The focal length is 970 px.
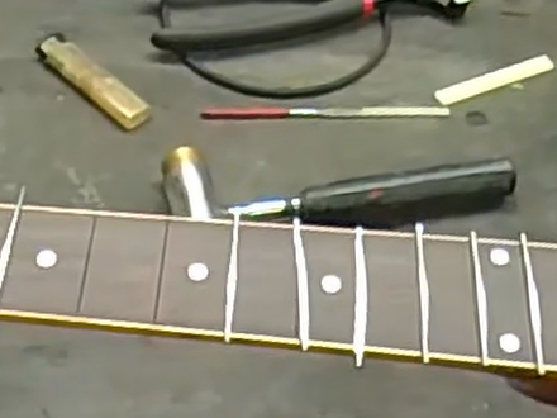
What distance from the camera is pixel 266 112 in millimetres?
556

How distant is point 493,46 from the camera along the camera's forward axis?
606mm

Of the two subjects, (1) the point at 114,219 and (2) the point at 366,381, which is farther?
(2) the point at 366,381

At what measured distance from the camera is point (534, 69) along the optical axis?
597mm

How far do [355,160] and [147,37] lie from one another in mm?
149

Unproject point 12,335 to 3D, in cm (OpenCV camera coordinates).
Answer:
(-12.4, 5.8, 44.5)

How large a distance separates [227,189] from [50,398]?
151 millimetres

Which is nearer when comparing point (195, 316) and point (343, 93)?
point (195, 316)

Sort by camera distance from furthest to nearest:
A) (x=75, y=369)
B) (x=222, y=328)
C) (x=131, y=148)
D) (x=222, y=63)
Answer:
(x=222, y=63), (x=131, y=148), (x=75, y=369), (x=222, y=328)

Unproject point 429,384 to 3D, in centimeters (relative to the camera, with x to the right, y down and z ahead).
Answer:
(7.0, 8.1, 45.4)

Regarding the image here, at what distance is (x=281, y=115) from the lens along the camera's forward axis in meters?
0.56

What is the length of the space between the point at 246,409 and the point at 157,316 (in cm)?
11.4

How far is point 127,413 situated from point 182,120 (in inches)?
7.10

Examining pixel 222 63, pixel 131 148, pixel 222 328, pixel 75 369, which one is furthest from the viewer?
pixel 222 63

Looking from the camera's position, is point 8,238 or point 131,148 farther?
point 131,148

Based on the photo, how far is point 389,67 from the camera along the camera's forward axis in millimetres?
590

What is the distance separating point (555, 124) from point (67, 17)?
29.4cm

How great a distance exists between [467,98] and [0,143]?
0.27 metres

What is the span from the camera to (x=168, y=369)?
1.453 ft

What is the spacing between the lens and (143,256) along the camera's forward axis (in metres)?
0.35

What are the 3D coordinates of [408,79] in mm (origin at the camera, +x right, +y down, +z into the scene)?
(77, -77, 585)

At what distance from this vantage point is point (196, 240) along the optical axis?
0.36 meters

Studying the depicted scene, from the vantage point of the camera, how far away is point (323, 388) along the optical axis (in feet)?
1.47
